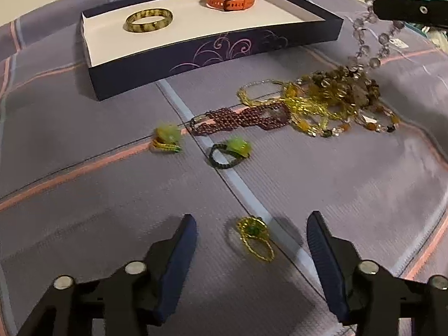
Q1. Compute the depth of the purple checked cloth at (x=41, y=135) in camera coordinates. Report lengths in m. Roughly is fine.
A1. 0.15

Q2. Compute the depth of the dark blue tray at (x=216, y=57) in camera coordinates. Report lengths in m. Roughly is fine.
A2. 0.22

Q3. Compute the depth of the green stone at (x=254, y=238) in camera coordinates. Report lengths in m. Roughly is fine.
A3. 0.13

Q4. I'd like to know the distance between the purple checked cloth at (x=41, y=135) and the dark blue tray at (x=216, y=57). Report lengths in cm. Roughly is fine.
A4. 17

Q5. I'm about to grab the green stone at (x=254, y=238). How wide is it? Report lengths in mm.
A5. 14

